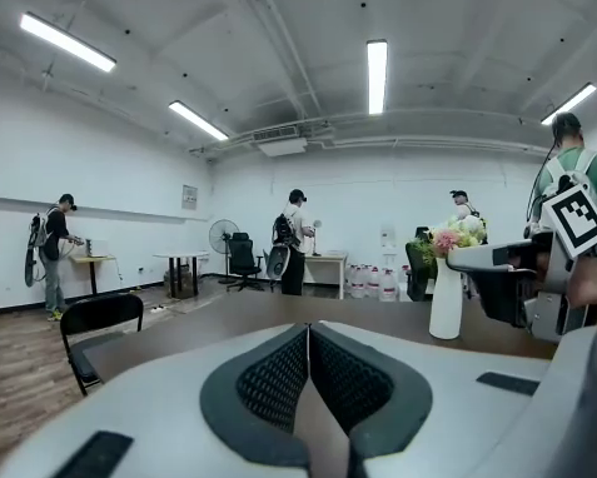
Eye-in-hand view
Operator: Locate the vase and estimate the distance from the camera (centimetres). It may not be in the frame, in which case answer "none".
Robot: (x=446, y=287), 44 centimeters
